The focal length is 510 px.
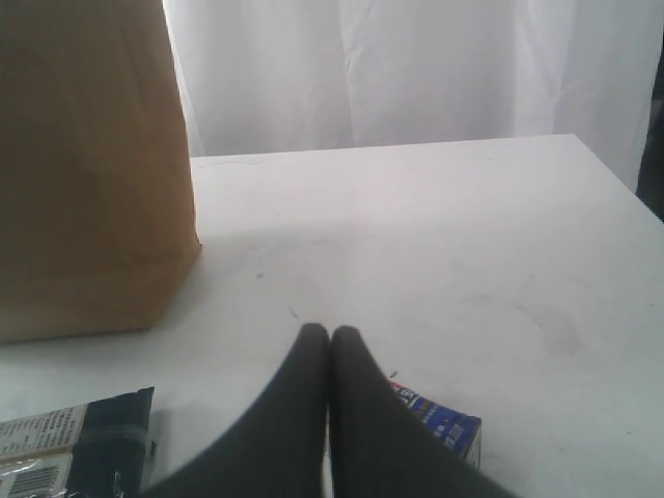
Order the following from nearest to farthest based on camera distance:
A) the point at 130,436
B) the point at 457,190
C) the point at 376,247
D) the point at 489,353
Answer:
the point at 130,436
the point at 489,353
the point at 376,247
the point at 457,190

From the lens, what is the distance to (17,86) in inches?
11.82

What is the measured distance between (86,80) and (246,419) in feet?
1.000

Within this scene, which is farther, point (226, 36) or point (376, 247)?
point (226, 36)

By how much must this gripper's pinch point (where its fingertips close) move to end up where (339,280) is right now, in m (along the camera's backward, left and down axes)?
(-0.321, -0.008, 0.015)

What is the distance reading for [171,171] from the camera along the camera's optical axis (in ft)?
1.321

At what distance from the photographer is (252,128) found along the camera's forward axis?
0.780 m

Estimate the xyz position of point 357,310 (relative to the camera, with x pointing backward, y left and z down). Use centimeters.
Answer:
(-40.5, -2.0, 6.7)

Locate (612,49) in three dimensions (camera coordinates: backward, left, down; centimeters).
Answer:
(-64.5, -35.1, -22.1)

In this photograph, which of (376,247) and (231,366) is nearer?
(231,366)

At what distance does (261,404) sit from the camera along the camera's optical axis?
8.2cm

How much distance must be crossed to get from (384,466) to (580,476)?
0.834ft

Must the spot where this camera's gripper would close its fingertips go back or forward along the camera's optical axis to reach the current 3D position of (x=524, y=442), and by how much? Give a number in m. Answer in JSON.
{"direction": "forward", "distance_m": 0.167}

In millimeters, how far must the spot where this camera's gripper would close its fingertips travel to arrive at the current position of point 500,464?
206

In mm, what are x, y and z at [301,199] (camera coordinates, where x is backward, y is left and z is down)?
(-587, 35, -31)

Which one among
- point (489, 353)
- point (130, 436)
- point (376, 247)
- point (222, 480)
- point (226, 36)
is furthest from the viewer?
point (226, 36)

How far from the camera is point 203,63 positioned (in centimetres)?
74.4

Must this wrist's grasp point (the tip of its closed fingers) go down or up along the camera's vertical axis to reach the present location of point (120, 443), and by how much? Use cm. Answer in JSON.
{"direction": "down", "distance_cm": 9.2}

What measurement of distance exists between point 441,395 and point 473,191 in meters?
0.284

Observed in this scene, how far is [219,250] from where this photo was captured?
0.512m

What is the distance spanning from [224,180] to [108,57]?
0.340 metres

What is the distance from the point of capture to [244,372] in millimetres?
361

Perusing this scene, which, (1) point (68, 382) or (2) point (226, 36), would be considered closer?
(1) point (68, 382)

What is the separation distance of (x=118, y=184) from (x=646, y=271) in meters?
0.401

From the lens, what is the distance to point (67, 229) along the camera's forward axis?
1.157ft

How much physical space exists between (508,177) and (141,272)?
39.5 centimetres

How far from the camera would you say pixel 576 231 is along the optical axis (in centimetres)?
46.1
